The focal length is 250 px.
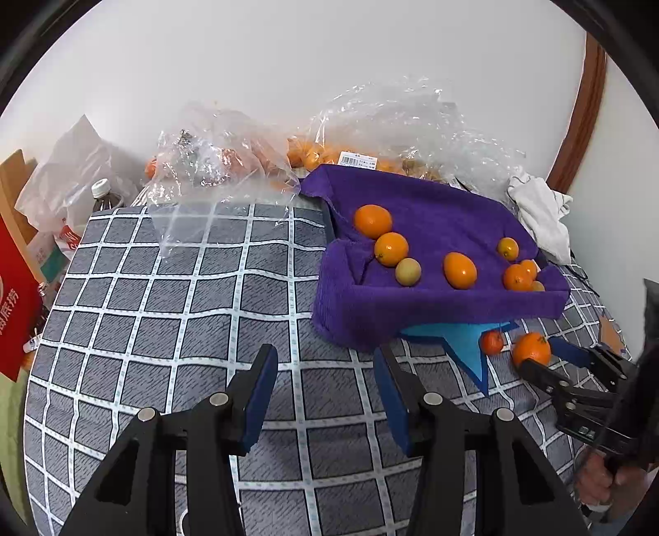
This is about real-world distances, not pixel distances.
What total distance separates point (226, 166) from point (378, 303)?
0.749 ft

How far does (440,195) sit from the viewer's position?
13.09 inches

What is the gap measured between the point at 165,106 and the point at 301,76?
0.25 metres

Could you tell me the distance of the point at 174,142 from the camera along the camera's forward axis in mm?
233

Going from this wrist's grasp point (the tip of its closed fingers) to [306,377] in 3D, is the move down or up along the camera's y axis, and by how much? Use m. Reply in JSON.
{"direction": "down", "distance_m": 0.024}

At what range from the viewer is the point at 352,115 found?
1.128 feet

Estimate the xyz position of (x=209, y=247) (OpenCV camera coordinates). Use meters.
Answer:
(-0.109, -0.037, 0.219)

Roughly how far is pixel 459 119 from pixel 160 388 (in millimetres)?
601

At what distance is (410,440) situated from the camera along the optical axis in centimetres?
6.2

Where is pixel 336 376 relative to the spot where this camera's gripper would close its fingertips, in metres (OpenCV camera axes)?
(0.007, 0.024, 0.029)

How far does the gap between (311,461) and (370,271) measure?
0.531 feet

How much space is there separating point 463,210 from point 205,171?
14.51 inches

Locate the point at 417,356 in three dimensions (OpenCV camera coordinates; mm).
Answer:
(71, 54, 180)

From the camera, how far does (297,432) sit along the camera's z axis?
0.13 meters

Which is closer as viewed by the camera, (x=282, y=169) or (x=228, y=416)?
(x=228, y=416)

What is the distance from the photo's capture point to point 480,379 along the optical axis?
17.3 centimetres

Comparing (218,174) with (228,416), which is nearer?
(228,416)

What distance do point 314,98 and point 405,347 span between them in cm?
41.4

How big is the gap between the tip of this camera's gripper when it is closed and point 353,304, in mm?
48

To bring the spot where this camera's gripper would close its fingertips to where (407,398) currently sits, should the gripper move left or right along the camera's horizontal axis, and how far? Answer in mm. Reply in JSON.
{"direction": "right", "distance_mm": 28}

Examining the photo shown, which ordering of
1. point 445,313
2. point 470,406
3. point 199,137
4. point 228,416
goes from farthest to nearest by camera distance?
point 199,137, point 445,313, point 470,406, point 228,416

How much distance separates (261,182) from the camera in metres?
0.27

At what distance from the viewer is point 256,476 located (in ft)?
0.36

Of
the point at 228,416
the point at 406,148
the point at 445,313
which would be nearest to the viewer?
the point at 228,416

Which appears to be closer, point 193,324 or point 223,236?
point 193,324

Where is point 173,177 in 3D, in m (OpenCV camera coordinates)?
(-0.168, -0.120, 0.223)

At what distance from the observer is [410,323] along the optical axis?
0.633ft
